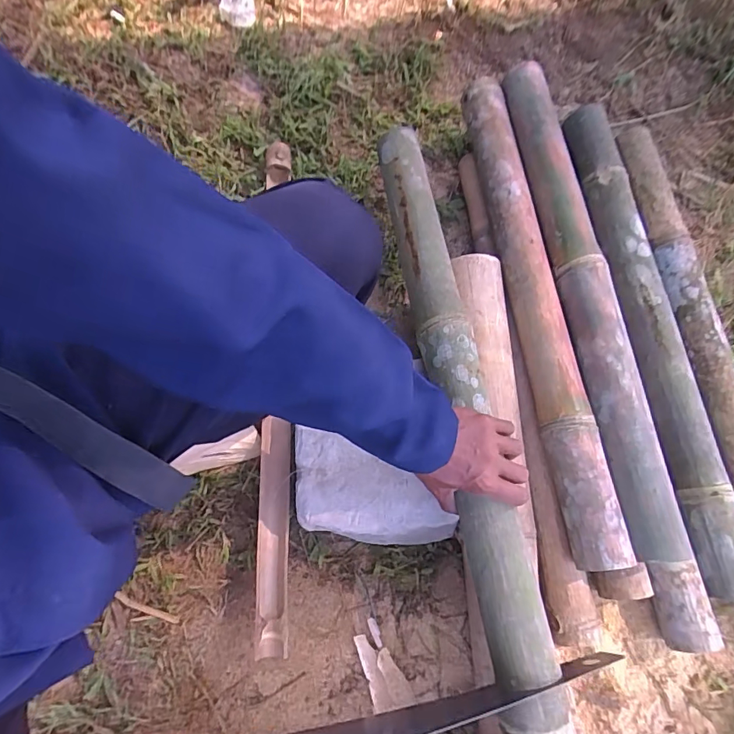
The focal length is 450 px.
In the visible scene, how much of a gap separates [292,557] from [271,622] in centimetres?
9.0

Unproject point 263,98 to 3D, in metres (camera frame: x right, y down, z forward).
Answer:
(-0.192, -0.497, 0.839)

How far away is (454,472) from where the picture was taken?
0.450 meters

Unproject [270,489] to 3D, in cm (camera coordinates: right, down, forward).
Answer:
(-12.4, 15.6, 58.2)

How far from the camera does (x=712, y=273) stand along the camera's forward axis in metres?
0.669

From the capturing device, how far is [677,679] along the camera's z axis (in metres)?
0.537

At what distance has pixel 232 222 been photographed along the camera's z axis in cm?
24.9

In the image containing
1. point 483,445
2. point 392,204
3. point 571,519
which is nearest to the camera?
point 483,445

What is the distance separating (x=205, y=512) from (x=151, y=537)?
0.265 feet

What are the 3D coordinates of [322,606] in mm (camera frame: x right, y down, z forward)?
(-57, 307, 582)

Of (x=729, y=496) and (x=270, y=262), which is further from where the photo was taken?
(x=729, y=496)

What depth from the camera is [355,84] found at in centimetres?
81.4

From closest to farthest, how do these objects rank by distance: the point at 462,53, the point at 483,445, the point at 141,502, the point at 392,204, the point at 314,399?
the point at 314,399 < the point at 141,502 < the point at 483,445 < the point at 392,204 < the point at 462,53

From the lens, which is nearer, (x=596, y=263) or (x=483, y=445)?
(x=483, y=445)

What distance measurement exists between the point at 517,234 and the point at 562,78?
38.8 cm

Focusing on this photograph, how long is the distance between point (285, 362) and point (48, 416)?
17.4cm

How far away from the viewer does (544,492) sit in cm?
56.2

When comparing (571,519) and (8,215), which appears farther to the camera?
(571,519)

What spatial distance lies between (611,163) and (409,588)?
65.0cm

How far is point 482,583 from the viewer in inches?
17.59

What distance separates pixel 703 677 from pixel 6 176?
782 mm

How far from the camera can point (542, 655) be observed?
41.4 cm

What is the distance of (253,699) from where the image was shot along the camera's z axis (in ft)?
1.833
